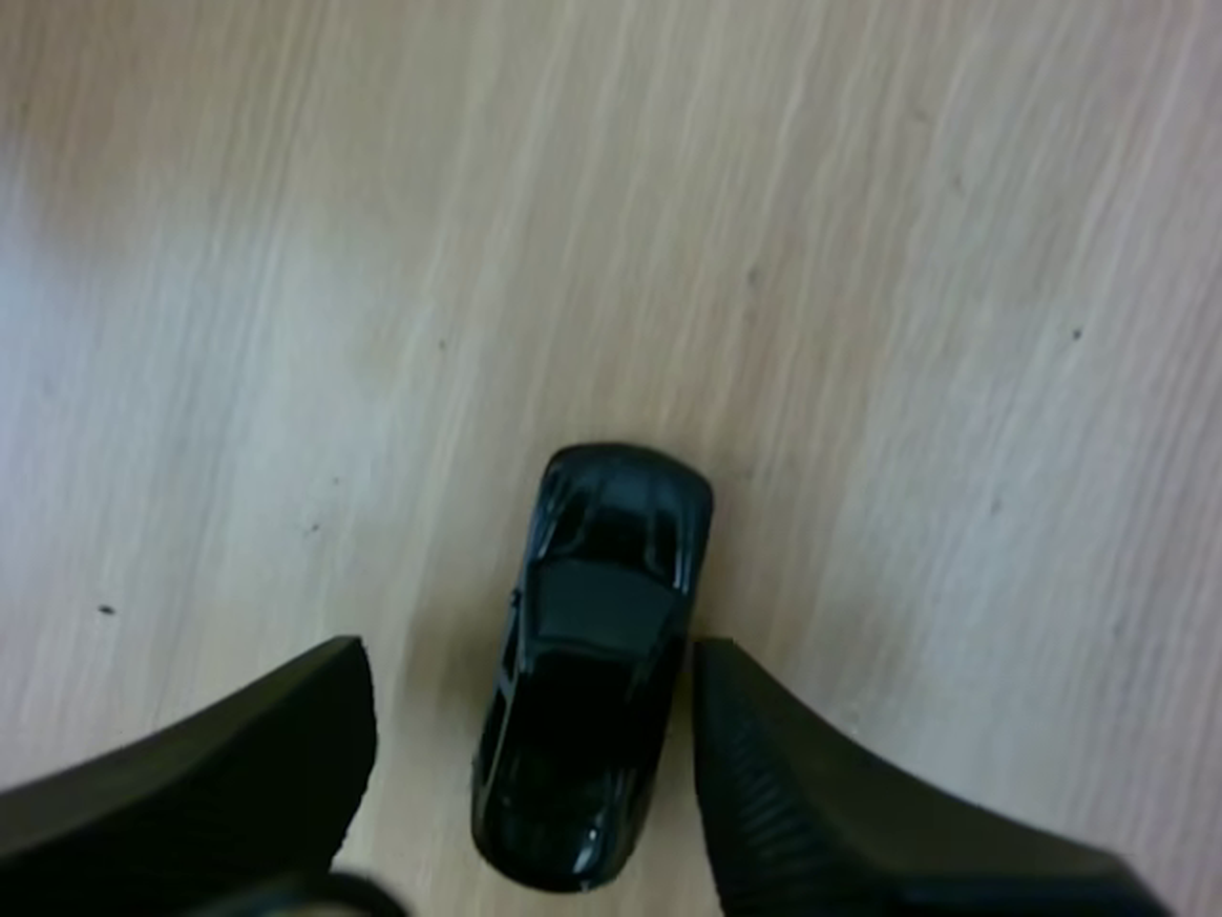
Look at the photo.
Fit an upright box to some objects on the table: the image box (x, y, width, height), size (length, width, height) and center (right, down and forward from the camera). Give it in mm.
1. black toy car: [472, 443, 240, 449], [67, 27, 19], [-3, 32, 119] mm

